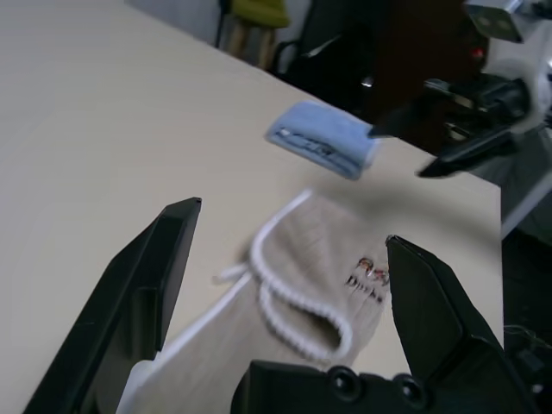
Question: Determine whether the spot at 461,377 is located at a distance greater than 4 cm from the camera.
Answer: yep

